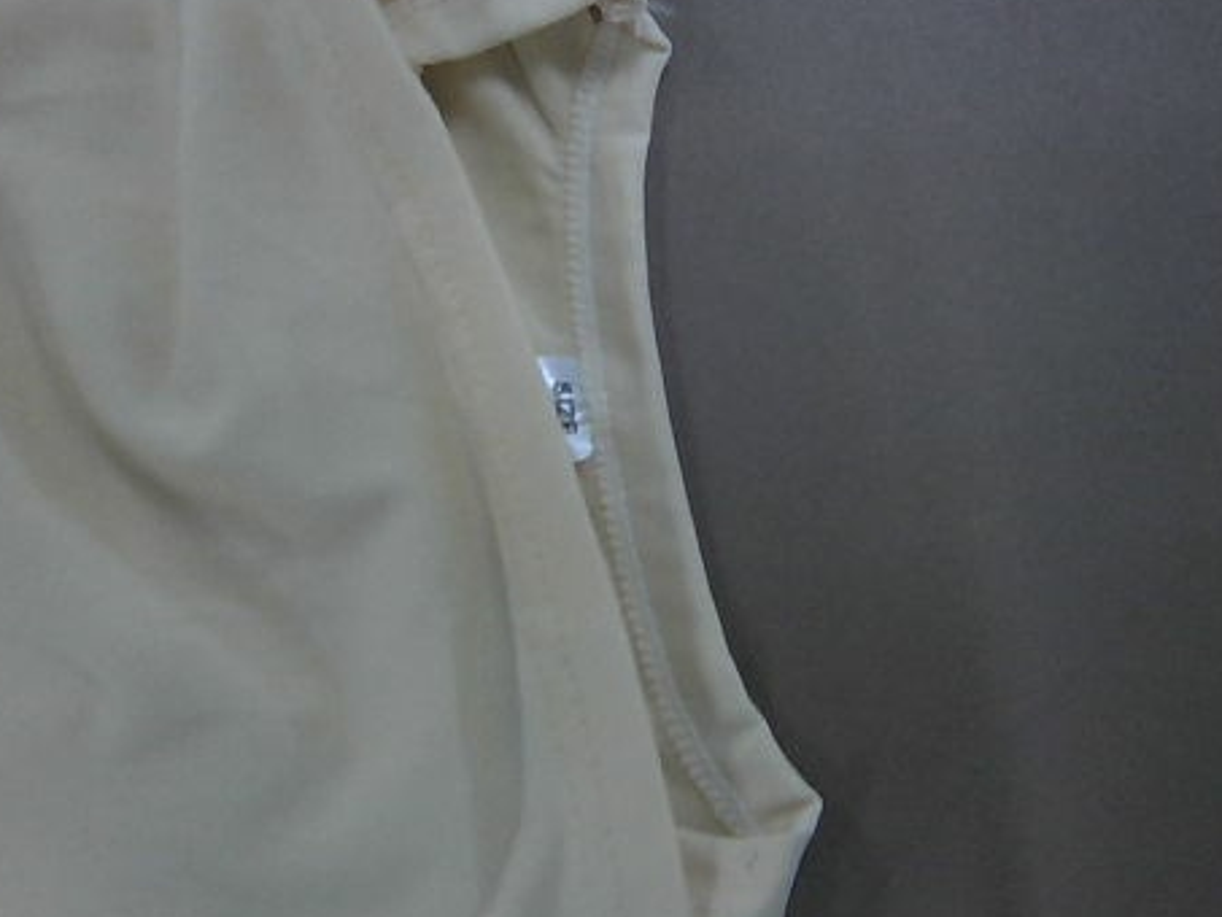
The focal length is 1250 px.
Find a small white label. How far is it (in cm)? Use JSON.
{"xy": [565, 381], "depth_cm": 24.0}
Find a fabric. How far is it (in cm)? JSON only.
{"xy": [271, 686], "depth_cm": 22.4}
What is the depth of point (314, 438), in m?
0.23
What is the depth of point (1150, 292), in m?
0.25
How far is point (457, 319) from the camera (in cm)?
23.3
